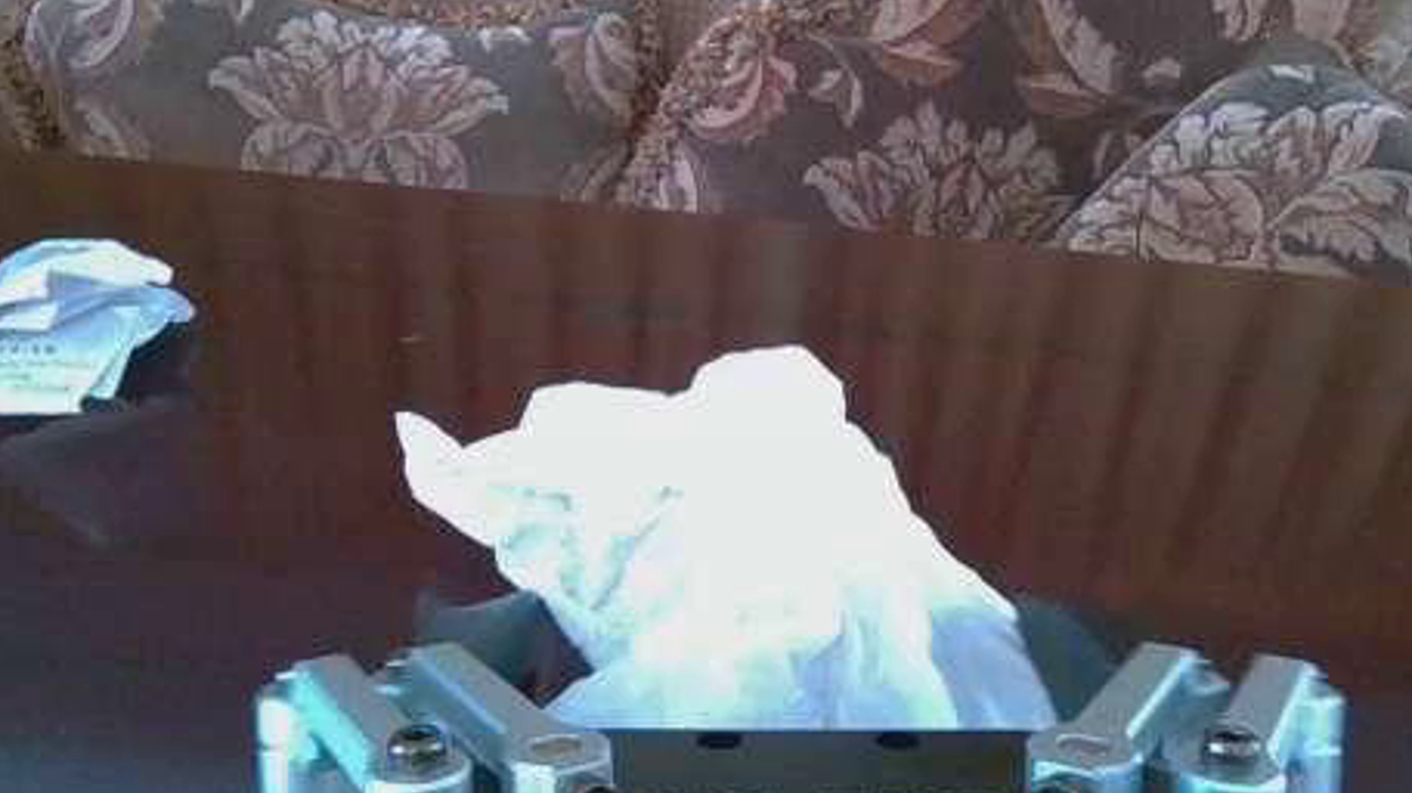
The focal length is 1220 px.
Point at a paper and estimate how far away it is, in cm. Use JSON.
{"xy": [29, 339], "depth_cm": 27.2}
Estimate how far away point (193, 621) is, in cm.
21.9
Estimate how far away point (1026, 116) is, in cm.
123.0
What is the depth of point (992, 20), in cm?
121.8
